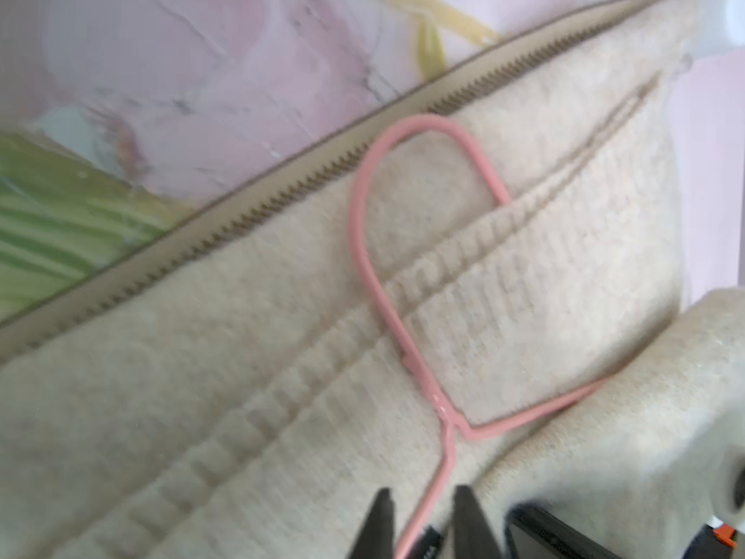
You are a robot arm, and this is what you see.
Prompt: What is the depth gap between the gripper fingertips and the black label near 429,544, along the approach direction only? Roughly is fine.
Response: Something like 2 centimeters.

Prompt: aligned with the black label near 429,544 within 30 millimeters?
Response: Nope.

